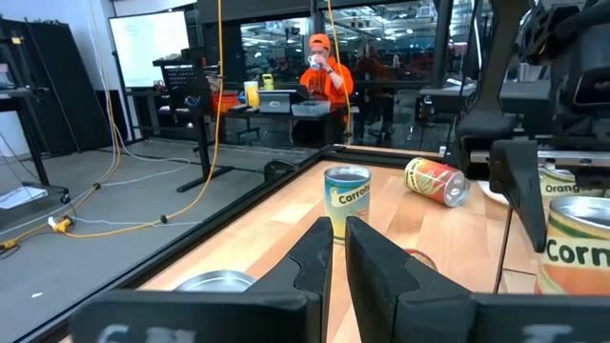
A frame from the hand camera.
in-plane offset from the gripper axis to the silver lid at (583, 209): 16 cm to the right, then 3 cm down
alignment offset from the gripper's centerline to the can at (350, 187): 5 cm to the right, then 10 cm down
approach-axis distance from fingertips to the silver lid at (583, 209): 8 cm
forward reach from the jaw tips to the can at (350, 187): 28 cm
